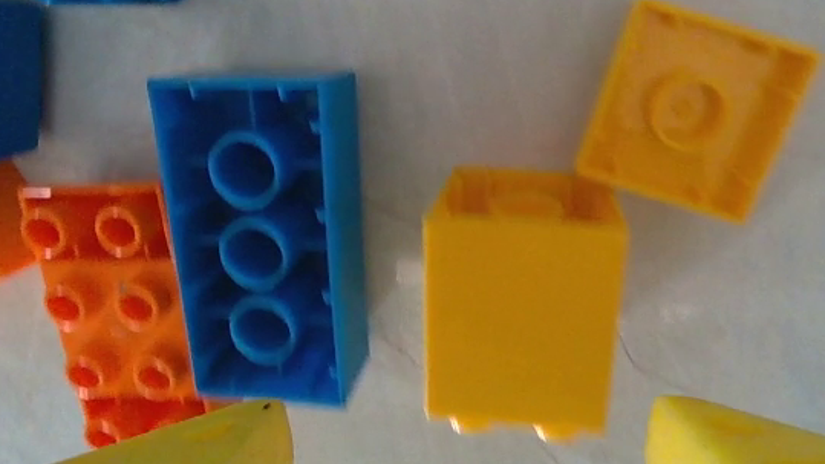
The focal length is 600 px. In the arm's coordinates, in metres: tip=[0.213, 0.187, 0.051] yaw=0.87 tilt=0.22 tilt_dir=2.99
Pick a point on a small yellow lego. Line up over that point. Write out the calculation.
Small yellow lego: pixel (527, 247)
Spot straight below the gripper: (473, 390)
Offset right in the picture ≈ 0.009 m
Offset up in the picture ≈ 0.026 m
Picture right, in the arm's axes = (cos(yaw), sin(yaw)) = (cos(0.87), sin(0.87)) = (0.645, 0.764)
Picture up, in the arm's axes = (-sin(yaw), cos(yaw)) = (-0.764, 0.645)
Move = offset right × picture right + offset up × picture up = 0.009 × (0.645, 0.764) + 0.026 × (-0.764, 0.645) = (-0.014, 0.024) m
Target = tip + move = (0.213, 0.187) + (-0.014, 0.024) = (0.199, 0.211) m
Distance to move = √((-0.014)² + 0.024²) = 0.028 m
Already lined up (within 0.02 m)? 0.028 ≥ 0.02, so no
